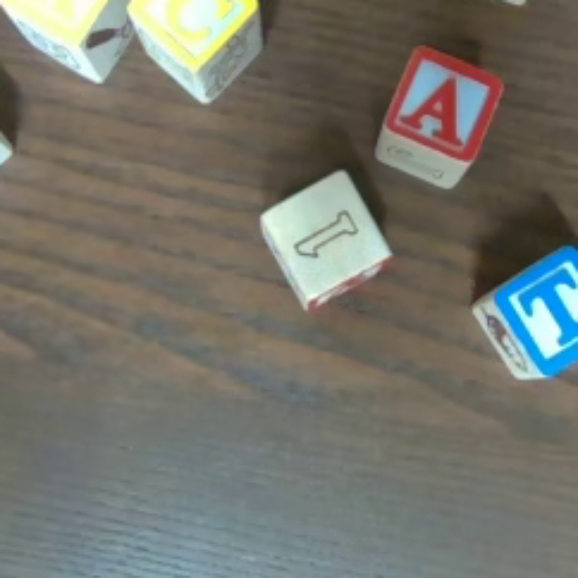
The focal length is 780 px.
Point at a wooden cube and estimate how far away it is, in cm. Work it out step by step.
Position in the image: (323, 237)
Edges: (300, 194), (351, 287)
Apparent size = √((351 - 300)² + (287 - 194)²) = 106 px
True size ≈ 3.1 cm
Depth = focal length · true size / apparent size = 780 · 3.1 / 106 = 22.8 cm
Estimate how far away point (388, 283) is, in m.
0.26
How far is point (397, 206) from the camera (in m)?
0.26
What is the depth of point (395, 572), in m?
0.26
